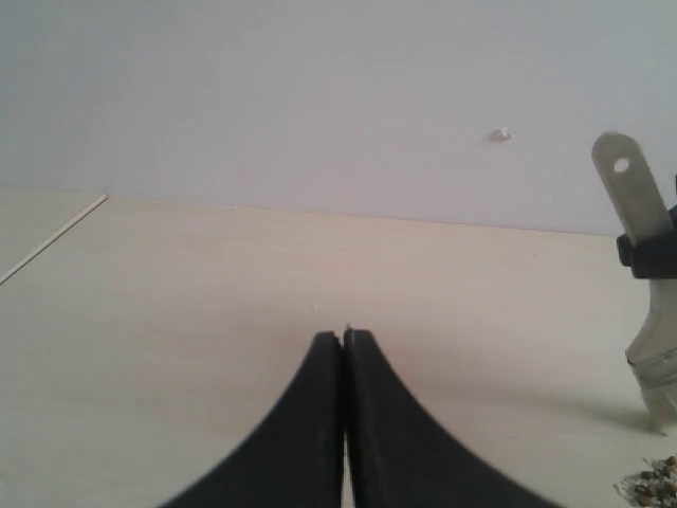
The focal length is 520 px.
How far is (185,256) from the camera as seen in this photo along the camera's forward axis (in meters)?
0.591

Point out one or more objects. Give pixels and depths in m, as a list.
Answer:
- brush (662, 318): 0.307 m

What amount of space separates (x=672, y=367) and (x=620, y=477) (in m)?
0.093

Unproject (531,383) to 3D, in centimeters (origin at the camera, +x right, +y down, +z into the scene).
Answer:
(16.0, 12.5, 43.0)

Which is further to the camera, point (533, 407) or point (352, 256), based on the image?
point (352, 256)

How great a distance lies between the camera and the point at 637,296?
1.827ft

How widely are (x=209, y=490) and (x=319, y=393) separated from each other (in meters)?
0.029

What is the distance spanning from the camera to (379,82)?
23.98 inches

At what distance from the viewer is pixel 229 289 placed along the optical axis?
533 millimetres

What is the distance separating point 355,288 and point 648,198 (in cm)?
31.2

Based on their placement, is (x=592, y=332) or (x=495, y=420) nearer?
(x=495, y=420)

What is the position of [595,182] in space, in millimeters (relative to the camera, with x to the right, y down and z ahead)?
(321, -60, 652)

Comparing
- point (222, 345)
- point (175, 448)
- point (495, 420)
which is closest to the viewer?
point (175, 448)

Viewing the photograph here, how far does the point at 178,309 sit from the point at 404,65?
36.3 centimetres

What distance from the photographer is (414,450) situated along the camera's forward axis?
0.071 metres

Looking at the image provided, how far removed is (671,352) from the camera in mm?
311

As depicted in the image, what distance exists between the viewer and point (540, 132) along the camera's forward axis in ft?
2.052

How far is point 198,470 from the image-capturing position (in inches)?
13.51
